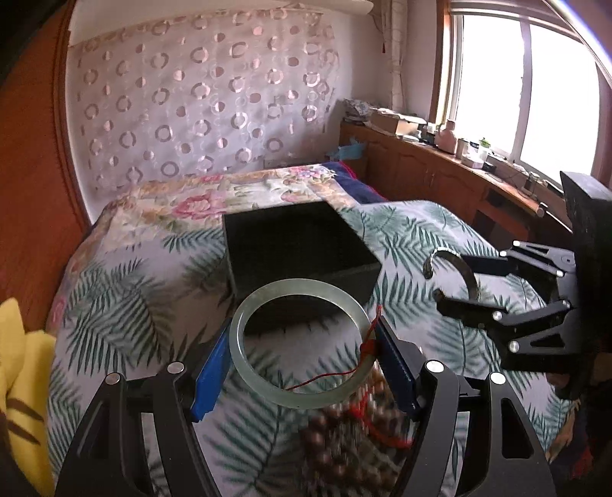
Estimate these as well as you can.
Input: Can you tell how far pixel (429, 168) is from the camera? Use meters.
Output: About 1.28 m
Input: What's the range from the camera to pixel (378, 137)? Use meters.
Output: About 1.62 m
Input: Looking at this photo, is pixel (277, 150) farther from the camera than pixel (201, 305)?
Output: Yep
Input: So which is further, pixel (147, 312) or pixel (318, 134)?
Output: Pixel (318, 134)
